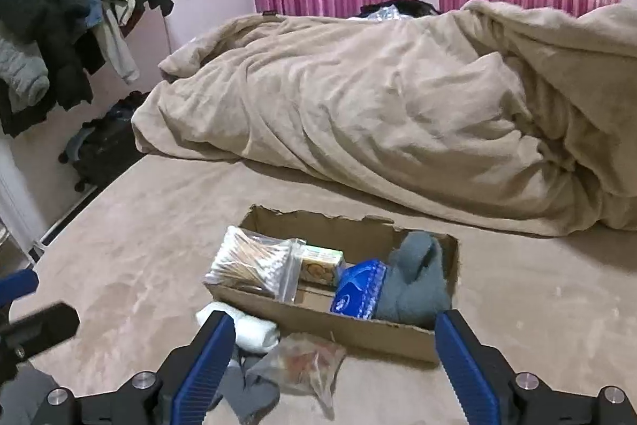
<question>distance from camera to the rumpled tan duvet seen at x=437, y=111?
A. 689 millimetres B. 404 millimetres</question>
<answer>B.</answer>
<question>Depth estimate for the cardboard box seen at x=319, y=322, please.
A. 72 millimetres B. 147 millimetres C. 36 millimetres D. 299 millimetres</question>
<answer>D.</answer>
<question>The blue tissue pack seen at x=359, y=290 and the dark suitcase seen at x=99, y=148: which one is nearer to the camera?
A. the dark suitcase B. the blue tissue pack</question>
<answer>B.</answer>
<question>Give me the width of the small yellow-green carton seen at x=321, y=263, please.
A. 43 millimetres B. 28 millimetres</question>
<answer>A.</answer>
<question>Need depth of the small yellow-green carton seen at x=321, y=263 from the camera.
A. 732 millimetres B. 1519 millimetres C. 352 millimetres</question>
<answer>C.</answer>
<question>Give an estimate of the distance between the dark suitcase seen at x=99, y=148 and the blue tissue pack seen at x=359, y=290.
A. 1425 millimetres B. 688 millimetres C. 332 millimetres</question>
<answer>A.</answer>
